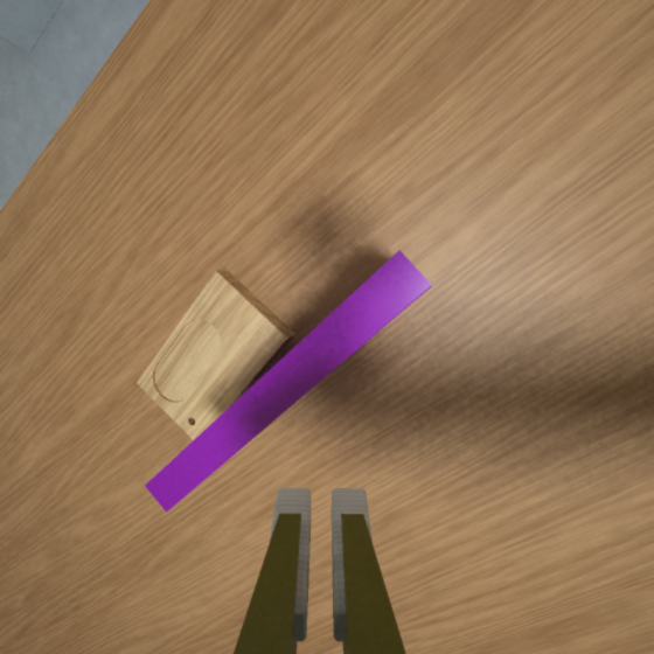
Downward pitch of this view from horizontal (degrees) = 73
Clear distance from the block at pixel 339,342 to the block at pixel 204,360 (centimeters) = 1.2
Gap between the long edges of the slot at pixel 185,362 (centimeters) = 4.8
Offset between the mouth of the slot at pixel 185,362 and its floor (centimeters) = 0.3
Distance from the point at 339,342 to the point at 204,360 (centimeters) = 22.1
